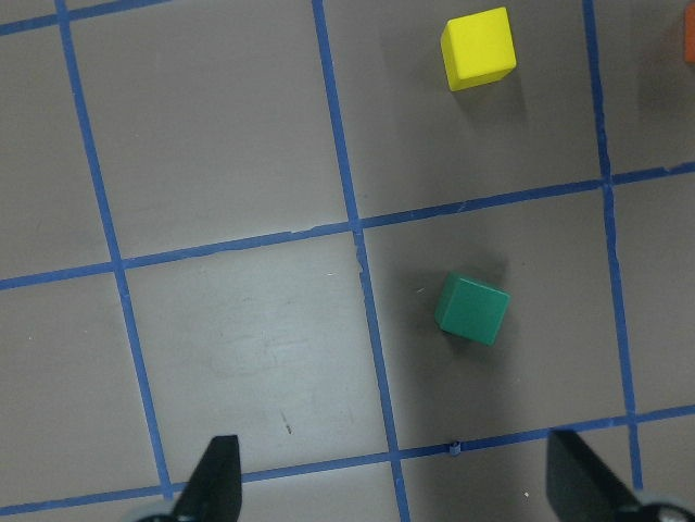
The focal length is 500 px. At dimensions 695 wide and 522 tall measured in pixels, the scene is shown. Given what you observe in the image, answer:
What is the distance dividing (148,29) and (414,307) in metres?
0.37

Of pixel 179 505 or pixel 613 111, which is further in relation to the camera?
pixel 613 111

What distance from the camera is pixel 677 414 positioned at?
0.50 meters

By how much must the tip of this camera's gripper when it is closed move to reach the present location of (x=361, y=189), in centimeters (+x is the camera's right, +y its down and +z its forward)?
(-0.3, -12.6, 32.5)

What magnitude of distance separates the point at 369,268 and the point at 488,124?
0.18m

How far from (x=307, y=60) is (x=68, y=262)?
309 millimetres

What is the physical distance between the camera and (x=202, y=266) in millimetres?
499

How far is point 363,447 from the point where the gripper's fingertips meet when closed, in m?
0.38

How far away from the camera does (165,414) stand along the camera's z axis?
51.9cm

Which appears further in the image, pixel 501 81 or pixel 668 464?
pixel 668 464

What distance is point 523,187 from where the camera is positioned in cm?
48.1

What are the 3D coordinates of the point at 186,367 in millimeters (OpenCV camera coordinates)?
(-169, 109, 512)

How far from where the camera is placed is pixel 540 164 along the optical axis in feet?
1.57

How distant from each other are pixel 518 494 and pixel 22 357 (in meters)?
0.53

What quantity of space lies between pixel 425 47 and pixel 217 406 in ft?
1.34

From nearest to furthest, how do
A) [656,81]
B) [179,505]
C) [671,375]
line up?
[179,505], [656,81], [671,375]

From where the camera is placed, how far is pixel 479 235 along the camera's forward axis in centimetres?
48.7

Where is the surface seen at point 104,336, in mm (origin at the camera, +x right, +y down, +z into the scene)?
(-252, 78, 510)

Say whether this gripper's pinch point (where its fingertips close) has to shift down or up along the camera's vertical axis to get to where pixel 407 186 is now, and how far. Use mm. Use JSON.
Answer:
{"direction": "up", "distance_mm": 129}

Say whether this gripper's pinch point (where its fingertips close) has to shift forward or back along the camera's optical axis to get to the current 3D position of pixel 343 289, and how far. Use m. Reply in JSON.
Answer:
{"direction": "forward", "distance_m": 0.337}

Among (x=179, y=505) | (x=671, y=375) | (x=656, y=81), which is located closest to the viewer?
(x=179, y=505)

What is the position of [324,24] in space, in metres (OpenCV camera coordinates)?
(-0.026, -0.220, 0.468)

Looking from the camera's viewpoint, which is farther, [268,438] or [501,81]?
[268,438]

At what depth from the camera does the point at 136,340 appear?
51.0cm

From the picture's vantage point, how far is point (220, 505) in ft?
0.41

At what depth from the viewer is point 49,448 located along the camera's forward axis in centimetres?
52.6

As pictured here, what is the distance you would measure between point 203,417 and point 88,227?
22.3 centimetres
